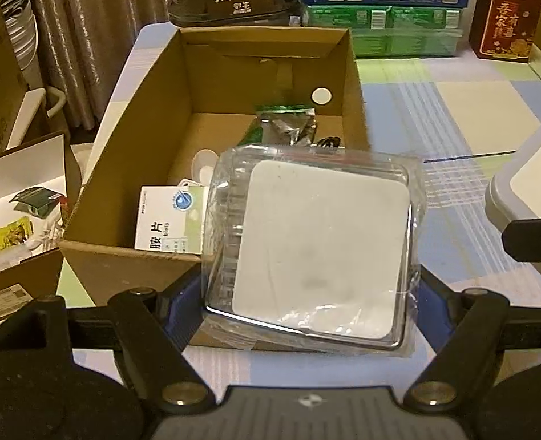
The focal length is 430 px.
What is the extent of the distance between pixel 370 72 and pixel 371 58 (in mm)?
47

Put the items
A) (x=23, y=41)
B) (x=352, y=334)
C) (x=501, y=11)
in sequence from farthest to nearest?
(x=23, y=41) > (x=501, y=11) > (x=352, y=334)

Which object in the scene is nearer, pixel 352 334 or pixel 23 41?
pixel 352 334

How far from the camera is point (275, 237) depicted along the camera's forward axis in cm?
13.8

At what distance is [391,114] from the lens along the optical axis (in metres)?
0.559

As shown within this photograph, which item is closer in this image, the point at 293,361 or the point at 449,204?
the point at 293,361

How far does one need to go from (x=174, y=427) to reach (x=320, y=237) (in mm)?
90

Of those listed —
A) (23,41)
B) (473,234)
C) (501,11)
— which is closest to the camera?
(473,234)

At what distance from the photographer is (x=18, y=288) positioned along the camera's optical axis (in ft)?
2.087

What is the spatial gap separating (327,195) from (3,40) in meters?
1.423

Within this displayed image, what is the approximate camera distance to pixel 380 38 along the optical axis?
628mm

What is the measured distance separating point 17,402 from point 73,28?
1.791m

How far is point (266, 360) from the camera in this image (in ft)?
1.122

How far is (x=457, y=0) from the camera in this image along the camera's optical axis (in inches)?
22.80

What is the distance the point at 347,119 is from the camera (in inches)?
18.91

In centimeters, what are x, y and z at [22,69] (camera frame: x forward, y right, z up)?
(129.6, -92.2, 51.0)

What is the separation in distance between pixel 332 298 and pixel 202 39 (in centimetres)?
44.1

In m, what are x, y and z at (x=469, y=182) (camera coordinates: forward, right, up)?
(0.469, 0.237, 0.041)

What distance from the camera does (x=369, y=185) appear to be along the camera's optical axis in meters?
0.138

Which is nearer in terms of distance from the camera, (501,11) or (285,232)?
(285,232)

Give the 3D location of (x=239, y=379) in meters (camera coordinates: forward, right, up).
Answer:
(0.332, -0.027, -0.131)

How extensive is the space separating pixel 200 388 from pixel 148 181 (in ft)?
1.244

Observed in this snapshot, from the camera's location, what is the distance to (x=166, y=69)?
17.84 inches
